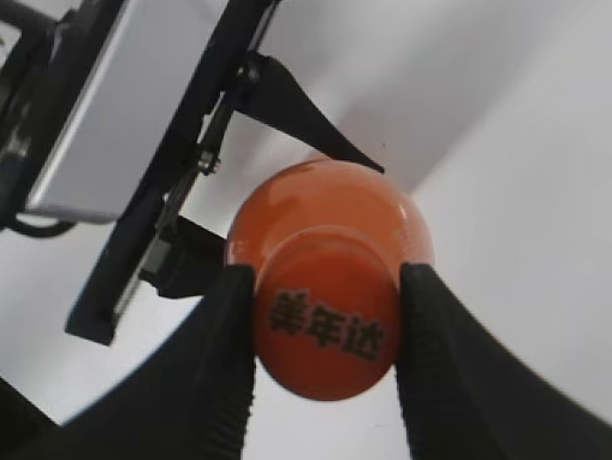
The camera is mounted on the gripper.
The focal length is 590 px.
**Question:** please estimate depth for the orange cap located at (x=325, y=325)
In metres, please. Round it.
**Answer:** 0.11 metres

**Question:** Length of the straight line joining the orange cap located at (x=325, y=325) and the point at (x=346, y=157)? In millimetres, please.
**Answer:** 161 millimetres

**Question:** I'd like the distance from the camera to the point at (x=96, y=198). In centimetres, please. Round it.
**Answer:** 15 centimetres

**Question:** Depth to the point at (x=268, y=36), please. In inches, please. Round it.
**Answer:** 13 inches

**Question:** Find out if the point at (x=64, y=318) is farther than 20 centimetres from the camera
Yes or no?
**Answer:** Yes

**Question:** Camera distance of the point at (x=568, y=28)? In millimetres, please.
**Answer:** 323 millimetres

